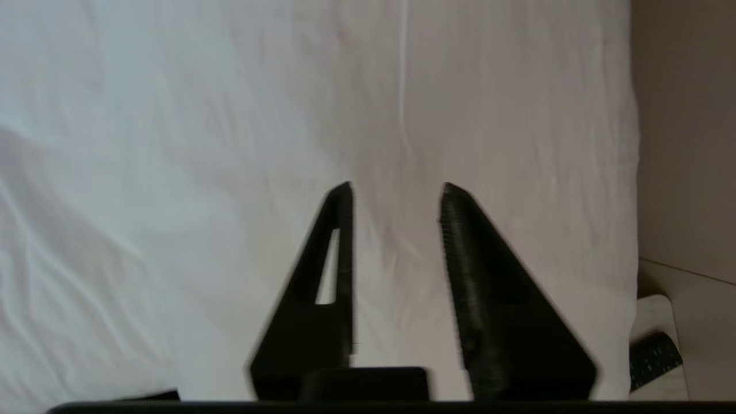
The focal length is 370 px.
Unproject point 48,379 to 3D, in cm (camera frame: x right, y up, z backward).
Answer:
(-31.3, -16.7, -35.9)

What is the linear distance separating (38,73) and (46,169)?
0.085 meters

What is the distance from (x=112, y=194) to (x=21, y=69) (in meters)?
0.133

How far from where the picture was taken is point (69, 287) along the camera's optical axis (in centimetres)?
34.6

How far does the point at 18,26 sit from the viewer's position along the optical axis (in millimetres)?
327

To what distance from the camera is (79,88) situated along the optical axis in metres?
0.334

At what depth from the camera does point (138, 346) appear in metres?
0.356

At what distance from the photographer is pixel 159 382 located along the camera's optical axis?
0.367 m

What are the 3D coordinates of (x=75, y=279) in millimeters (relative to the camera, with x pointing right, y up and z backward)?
(-278, -67, -346)

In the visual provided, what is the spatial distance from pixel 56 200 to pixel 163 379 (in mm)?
199

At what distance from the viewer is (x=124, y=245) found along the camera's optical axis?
0.347 m

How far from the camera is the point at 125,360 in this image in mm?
358

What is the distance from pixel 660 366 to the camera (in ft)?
1.464

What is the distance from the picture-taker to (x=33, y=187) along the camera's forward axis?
338 mm

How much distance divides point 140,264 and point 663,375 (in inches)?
24.00

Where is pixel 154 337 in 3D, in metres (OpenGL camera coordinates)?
(-0.208, -0.125, -0.357)

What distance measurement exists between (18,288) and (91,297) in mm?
65

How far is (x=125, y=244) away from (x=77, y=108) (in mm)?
131
